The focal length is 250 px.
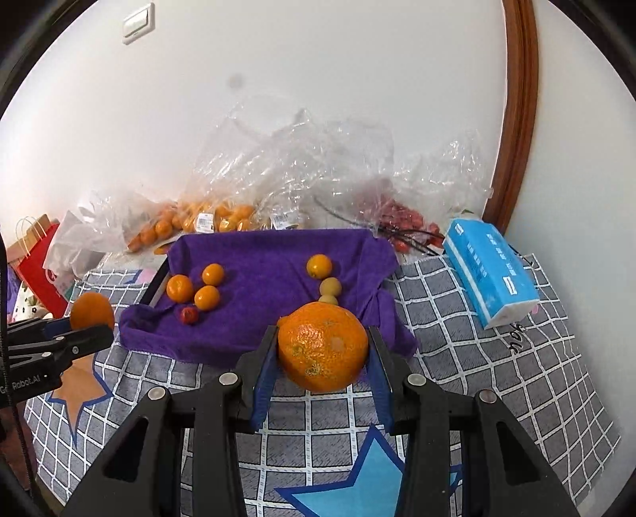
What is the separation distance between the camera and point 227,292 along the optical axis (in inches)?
12.84

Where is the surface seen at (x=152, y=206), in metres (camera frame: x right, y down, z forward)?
(-0.348, -0.132, 0.401)

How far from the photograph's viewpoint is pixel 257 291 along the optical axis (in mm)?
326

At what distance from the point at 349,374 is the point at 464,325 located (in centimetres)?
22.8

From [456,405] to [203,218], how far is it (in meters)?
0.476

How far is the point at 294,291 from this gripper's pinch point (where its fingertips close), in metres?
0.198

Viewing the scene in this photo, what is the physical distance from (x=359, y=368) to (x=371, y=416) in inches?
5.67

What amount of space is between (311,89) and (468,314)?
444mm

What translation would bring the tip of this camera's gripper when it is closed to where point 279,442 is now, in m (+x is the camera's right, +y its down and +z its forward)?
(-0.042, 0.125, 0.059)

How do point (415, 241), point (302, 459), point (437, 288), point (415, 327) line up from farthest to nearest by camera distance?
1. point (415, 241)
2. point (437, 288)
3. point (415, 327)
4. point (302, 459)

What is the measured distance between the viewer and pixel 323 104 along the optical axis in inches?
14.91

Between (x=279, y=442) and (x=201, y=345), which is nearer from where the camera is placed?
(x=279, y=442)

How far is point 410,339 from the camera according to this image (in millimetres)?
251

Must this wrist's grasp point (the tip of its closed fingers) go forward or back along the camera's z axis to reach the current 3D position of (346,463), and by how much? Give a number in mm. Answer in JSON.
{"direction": "forward", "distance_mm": 42}

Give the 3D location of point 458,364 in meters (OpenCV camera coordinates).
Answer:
(0.147, 0.102, 0.222)

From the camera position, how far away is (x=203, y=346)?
228 mm

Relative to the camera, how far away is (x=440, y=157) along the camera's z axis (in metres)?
0.378

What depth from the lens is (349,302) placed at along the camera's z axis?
0.304m

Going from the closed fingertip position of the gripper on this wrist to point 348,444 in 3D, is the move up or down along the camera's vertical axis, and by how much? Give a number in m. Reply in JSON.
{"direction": "down", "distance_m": 0.123}

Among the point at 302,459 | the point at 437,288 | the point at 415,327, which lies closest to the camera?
the point at 302,459

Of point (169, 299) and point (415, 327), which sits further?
point (169, 299)

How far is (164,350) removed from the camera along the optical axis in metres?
0.243

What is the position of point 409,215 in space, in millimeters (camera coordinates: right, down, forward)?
(150, -95, 398)

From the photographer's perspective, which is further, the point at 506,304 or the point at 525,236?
the point at 525,236

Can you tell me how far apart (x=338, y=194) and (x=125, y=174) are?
0.545m

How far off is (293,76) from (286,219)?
0.889 feet

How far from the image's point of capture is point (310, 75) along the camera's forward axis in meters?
0.338
